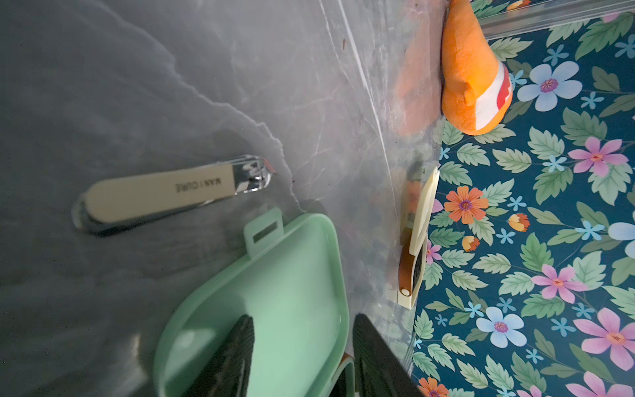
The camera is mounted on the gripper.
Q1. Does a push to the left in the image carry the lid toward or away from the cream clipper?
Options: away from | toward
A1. toward

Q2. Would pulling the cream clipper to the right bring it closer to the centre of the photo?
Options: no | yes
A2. yes

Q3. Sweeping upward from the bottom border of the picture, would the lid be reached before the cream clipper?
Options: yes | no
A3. yes

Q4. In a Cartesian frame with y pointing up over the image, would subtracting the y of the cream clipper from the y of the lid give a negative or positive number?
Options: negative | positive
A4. negative

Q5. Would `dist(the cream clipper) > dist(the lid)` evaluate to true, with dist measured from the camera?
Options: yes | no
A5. no

